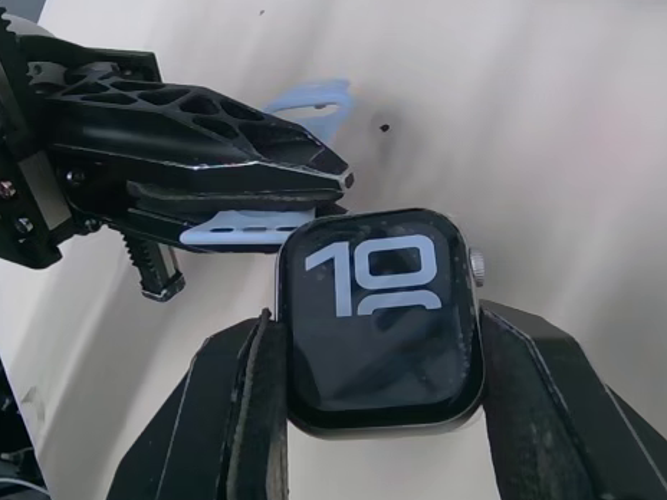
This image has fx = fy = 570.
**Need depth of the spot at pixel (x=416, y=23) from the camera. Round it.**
18 cm

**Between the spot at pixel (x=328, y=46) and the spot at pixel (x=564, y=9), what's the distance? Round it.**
9 cm

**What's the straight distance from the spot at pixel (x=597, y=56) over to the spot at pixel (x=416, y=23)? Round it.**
7 cm

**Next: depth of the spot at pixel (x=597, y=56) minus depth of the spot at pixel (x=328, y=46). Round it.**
-8 cm

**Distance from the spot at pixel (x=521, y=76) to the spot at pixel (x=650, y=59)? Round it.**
3 cm

